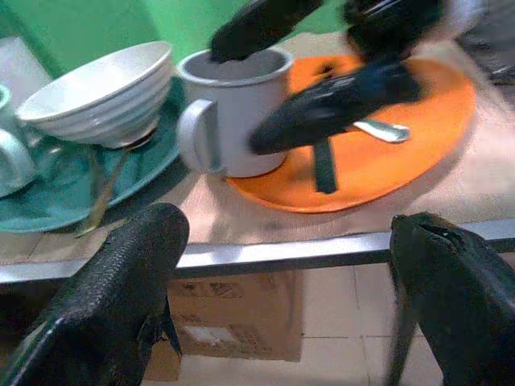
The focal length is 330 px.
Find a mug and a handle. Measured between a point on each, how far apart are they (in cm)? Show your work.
Mug: pixel (231, 96), depth ≈ 20.2 cm
Handle: pixel (199, 148), depth ≈ 20.9 cm
Gap across the image ≈ 3.8 cm
Depth gap = 20.9 - 20.2 = 0.7 cm
Distance = sqrt(gap across the image^2 + depth gap^2) = sqrt(3.8^2 + 0.7^2) = 3.9 cm
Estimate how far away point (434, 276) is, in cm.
7.7
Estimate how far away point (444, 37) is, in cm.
13.7
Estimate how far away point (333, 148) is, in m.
0.281
